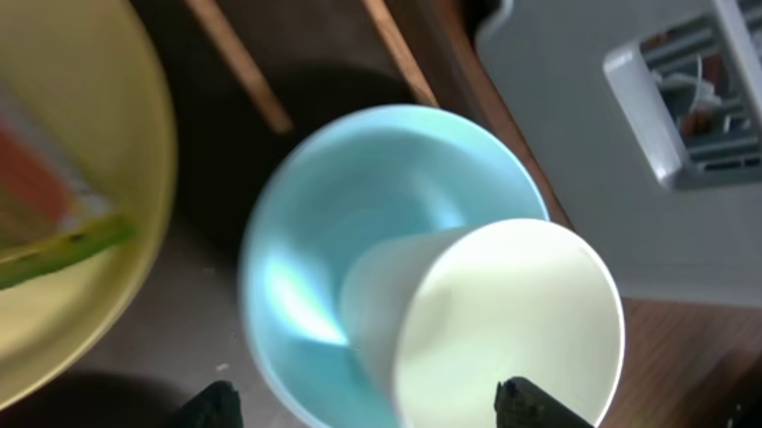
1. offset fingertips→the yellow-green plate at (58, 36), gripper frame, all three axes
(a) 108mm right, 67mm down, 105mm forward
(b) 108mm right, 67mm up, 105mm forward
(c) 108mm left, 67mm up, 105mm forward
(d) 108mm left, 67mm down, 105mm forward
(c)
